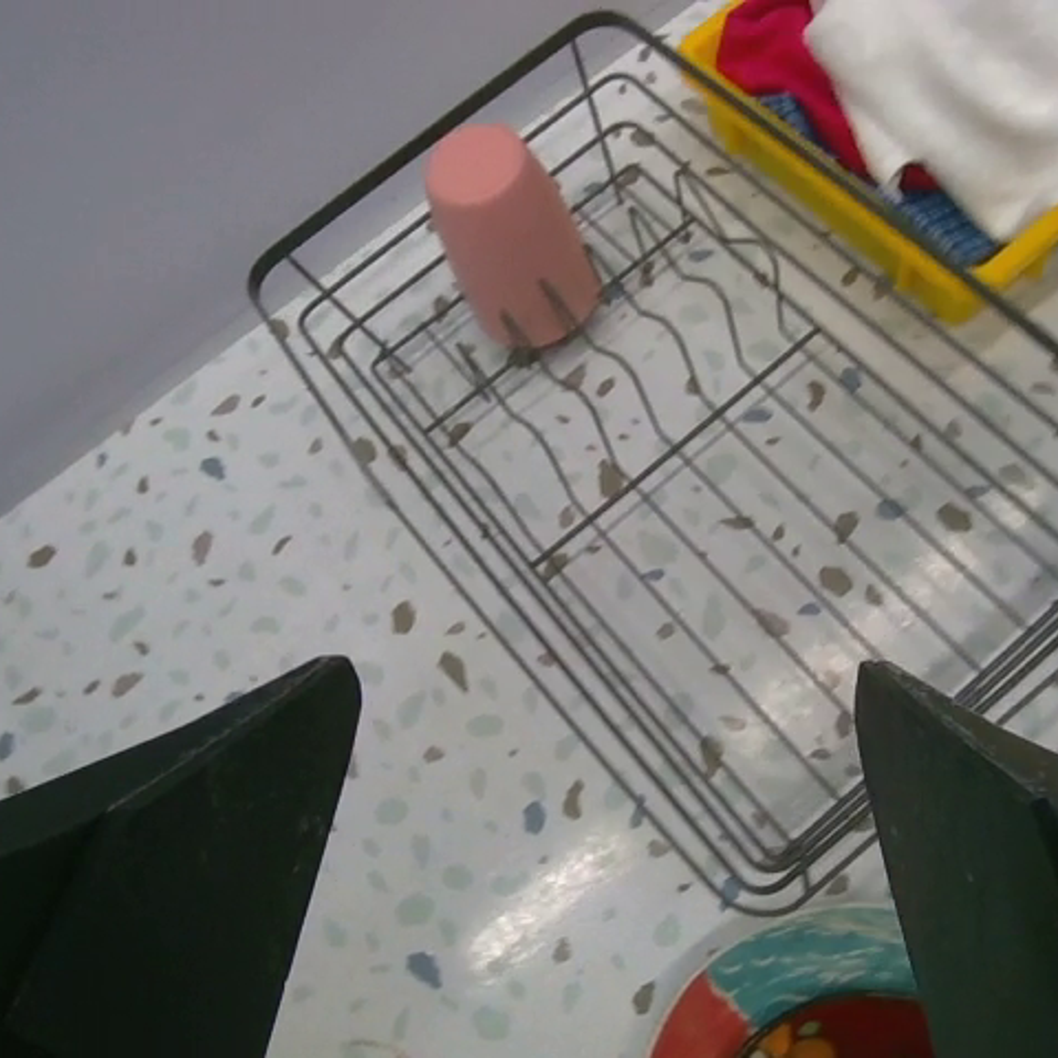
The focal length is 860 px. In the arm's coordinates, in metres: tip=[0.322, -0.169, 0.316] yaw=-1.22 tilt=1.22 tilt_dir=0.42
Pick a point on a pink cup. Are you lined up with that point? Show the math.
Pink cup: at (508, 230)
Going straight down, the gripper lands at: (735, 805)
Gap right in the image ≈ -0.093 m
Gap up in the image ≈ 0.264 m
Image right, in the arm's axes = (cos(yaw), sin(yaw)) = (cos(-1.22), sin(-1.22)) = (0.344, -0.939)
Image up, in the arm's axes = (-sin(yaw), cos(yaw)) = (0.939, 0.344)
Move = gap right * image right + gap up * image up = -0.093 * (0.344, -0.939) + 0.264 * (0.939, 0.344) = (0.216, 0.178) m
New position = tip + move = (0.322, -0.169) + (0.216, 0.178) = (0.538, 0.009) m
Distance to move = sqrt(0.216^2 + 0.178^2) = 0.280 m
Lined up (within 0.02 m)? 0.280 >= 0.02, so no
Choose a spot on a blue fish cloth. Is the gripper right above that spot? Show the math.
Blue fish cloth: at (933, 210)
Going straight down, the gripper lands at: (735, 805)
Gap right in the image ≈ 0.128 m
Gap up in the image ≈ 0.316 m
Image right, in the arm's axes = (cos(yaw), sin(yaw)) = (cos(-1.22), sin(-1.22)) = (0.344, -0.939)
Image up, in the arm's axes = (-sin(yaw), cos(yaw)) = (0.939, 0.344)
Move = gap right * image right + gap up * image up = 0.128 * (0.344, -0.939) + 0.316 * (0.939, 0.344) = (0.341, -0.011) m
New position = tip + move = (0.322, -0.169) + (0.341, -0.011) = (0.663, -0.180) m
Distance to move = sqrt(0.341^2 + (-0.011)^2) = 0.341 m
Lined up (within 0.02 m)? 0.341 >= 0.02, so no
